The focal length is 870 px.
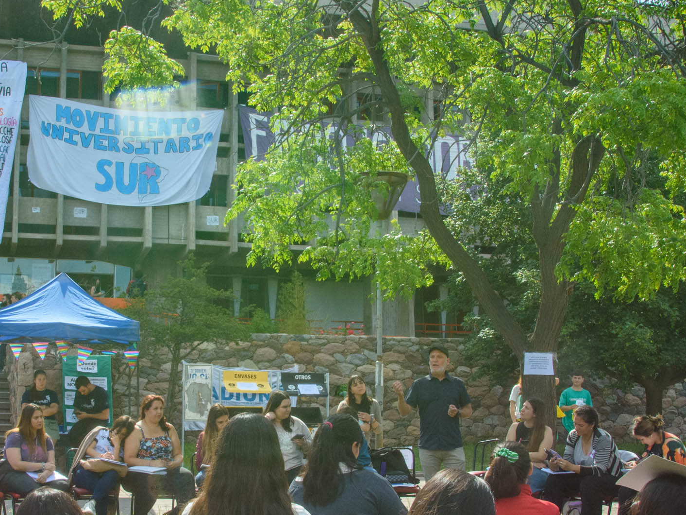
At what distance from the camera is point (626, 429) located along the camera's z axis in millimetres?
21829

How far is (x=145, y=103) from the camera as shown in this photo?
83.6 ft

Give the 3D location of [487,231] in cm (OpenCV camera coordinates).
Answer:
(319, -54, 2001)

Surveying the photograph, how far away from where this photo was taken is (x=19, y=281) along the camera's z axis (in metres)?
27.5

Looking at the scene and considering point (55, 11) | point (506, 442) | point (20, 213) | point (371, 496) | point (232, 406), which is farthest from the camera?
point (20, 213)

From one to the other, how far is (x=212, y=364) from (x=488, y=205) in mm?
7728

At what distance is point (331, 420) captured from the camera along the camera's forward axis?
15.8ft

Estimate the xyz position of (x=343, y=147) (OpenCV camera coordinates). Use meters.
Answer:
(-0.02, -1.55, 12.60)

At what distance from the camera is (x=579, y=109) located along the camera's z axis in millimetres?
8148

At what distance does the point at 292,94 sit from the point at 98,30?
15.3 m

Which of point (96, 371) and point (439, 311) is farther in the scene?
point (439, 311)

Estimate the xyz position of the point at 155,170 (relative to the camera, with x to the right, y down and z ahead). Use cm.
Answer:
(-551, -252, 2516)

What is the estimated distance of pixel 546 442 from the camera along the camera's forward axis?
8.19 m

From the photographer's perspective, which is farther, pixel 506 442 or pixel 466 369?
pixel 466 369

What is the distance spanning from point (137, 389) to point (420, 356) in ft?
22.8

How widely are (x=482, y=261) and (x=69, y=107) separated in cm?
1268

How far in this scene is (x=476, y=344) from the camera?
19.8 m

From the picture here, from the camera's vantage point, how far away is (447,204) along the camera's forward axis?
2111 cm

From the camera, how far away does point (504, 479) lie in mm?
4496

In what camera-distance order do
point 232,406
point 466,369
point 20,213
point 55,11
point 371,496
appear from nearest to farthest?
point 371,496
point 55,11
point 232,406
point 466,369
point 20,213

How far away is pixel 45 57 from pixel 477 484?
2830 centimetres

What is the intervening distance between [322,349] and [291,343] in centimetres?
75

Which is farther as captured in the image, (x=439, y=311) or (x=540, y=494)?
(x=439, y=311)
